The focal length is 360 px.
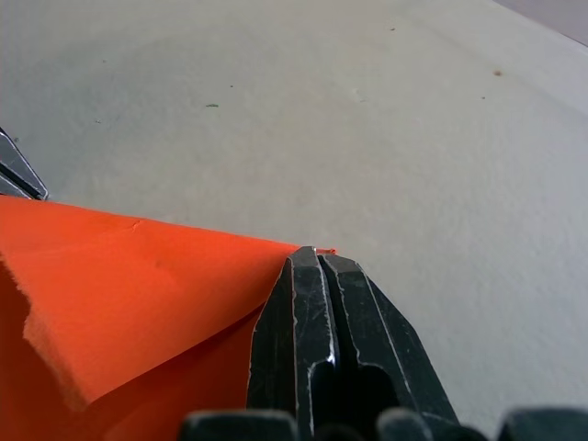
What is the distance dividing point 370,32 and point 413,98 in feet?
0.17

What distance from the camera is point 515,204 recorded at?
0.13m

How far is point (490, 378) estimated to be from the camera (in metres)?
0.09

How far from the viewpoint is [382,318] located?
0.07 m

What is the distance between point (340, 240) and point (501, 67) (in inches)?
5.17

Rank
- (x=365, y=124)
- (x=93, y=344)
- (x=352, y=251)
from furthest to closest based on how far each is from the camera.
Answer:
(x=365, y=124) → (x=352, y=251) → (x=93, y=344)

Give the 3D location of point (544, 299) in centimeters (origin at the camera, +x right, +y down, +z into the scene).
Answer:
(7.5, 2.5, 10.7)

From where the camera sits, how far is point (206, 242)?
0.11 m

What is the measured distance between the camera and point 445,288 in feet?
0.35

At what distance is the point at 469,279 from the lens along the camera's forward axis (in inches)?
4.33

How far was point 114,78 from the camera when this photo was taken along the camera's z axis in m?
0.16

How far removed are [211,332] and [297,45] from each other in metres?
0.15

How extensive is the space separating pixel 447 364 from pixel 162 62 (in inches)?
6.60

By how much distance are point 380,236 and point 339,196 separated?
0.02 m

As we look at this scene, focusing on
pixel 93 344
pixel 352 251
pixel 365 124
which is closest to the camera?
pixel 93 344

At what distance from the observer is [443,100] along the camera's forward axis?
6.30 inches

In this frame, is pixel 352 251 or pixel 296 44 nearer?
pixel 352 251

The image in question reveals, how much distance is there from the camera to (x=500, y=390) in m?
0.09

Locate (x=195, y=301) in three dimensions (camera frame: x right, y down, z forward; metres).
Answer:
(-0.026, 0.022, 0.093)

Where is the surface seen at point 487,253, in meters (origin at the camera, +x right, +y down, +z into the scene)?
(0.063, 0.011, 0.116)

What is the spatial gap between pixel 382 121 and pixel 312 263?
0.09 m

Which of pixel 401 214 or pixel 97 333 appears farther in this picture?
pixel 401 214
